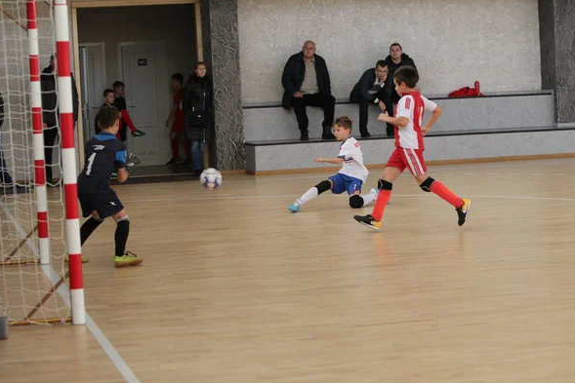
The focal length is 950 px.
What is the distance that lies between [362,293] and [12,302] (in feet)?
6.86

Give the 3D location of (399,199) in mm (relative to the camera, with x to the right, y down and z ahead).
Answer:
(1220, 85, 10295)

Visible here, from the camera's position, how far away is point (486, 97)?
16.0m

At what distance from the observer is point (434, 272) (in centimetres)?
602

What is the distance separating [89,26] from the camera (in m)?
18.0

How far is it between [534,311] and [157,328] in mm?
1924

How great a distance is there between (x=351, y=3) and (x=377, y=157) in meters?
2.79

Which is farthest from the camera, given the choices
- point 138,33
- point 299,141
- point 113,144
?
point 138,33

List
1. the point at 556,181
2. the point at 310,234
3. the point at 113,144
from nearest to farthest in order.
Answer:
the point at 113,144 < the point at 310,234 < the point at 556,181

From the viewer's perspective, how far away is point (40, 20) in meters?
14.5

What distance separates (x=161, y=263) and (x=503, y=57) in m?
11.0

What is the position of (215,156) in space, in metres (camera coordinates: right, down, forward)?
(-1.15, -0.56, 15.14)

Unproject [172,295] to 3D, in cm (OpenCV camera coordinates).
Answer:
(-69, 62, 566)

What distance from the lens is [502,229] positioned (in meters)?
7.78

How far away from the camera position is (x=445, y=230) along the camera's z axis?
7837 millimetres

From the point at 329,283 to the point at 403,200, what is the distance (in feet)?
14.7

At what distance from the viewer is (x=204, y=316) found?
5.06 metres

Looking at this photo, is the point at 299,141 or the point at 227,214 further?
the point at 299,141

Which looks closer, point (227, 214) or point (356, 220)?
point (356, 220)

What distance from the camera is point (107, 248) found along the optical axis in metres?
7.78

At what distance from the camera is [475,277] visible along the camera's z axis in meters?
5.81

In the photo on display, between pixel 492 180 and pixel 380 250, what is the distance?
17.3ft

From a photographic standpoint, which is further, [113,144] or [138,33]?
[138,33]
